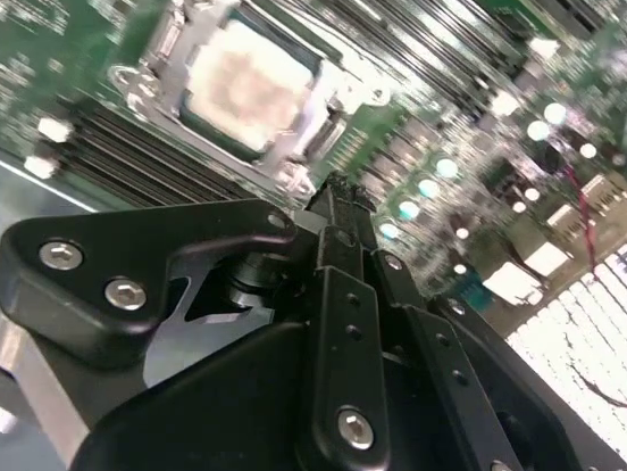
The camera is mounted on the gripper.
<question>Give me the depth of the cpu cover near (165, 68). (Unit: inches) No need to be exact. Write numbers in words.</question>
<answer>seven inches</answer>
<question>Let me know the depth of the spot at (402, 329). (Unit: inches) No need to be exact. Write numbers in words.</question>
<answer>four inches</answer>
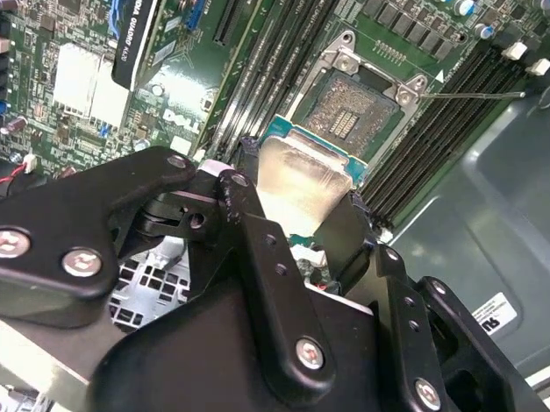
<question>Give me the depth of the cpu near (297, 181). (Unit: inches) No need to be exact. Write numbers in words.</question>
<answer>six inches</answer>
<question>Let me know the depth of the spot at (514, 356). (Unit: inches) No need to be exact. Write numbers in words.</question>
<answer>six inches</answer>
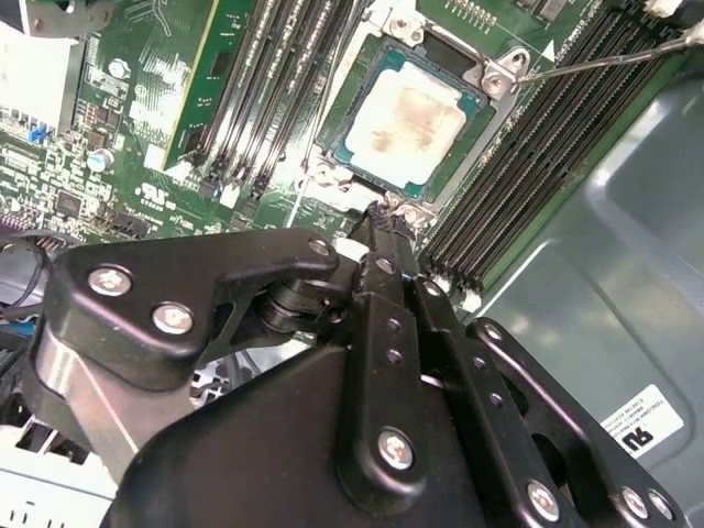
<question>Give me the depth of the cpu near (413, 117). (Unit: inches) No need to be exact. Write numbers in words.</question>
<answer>seven inches</answer>
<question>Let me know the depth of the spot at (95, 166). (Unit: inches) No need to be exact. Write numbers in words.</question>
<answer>eight inches</answer>
